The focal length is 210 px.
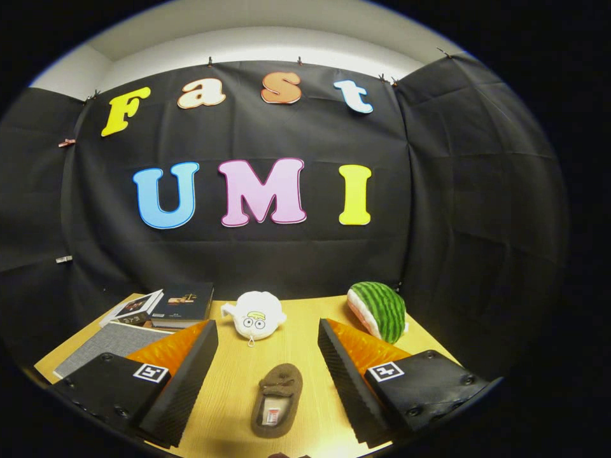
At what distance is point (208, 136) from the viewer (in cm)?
75.3

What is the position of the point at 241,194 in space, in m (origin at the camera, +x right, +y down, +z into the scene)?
(-0.261, -0.168, 0.827)

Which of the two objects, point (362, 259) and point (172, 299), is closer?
point (172, 299)

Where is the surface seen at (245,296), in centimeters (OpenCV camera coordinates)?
(-18.0, 23.8, 59.2)

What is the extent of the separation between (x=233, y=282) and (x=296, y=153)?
71.5 cm

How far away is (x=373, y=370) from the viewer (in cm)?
6.8

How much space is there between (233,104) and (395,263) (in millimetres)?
1224

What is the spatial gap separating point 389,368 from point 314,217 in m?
0.86

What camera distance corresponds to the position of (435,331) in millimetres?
819

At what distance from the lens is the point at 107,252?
0.70 metres

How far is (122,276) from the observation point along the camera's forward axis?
0.74m

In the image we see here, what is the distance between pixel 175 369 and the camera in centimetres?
6.3

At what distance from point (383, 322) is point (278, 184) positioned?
2.310ft

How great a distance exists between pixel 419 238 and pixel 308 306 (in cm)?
73.3

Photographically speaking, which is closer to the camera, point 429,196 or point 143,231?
point 143,231

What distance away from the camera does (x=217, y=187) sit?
80.0cm

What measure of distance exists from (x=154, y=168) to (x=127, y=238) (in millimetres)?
406

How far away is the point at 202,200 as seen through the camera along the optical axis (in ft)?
2.59

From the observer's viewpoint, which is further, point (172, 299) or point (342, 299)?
point (342, 299)

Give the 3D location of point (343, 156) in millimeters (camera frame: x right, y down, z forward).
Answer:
(186, -387, 913)

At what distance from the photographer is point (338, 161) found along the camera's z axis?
0.91 meters
